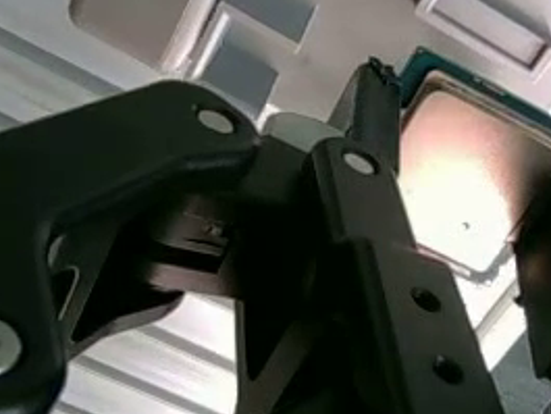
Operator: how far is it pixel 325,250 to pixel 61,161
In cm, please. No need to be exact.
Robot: 3 cm.
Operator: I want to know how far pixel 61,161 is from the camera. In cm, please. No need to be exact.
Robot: 9 cm.
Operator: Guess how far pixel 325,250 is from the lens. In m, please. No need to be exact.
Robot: 0.10 m.
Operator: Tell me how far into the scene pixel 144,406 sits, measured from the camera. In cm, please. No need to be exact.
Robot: 48 cm.
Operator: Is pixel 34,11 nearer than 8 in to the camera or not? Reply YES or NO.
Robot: NO.
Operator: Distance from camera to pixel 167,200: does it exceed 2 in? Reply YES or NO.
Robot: YES.
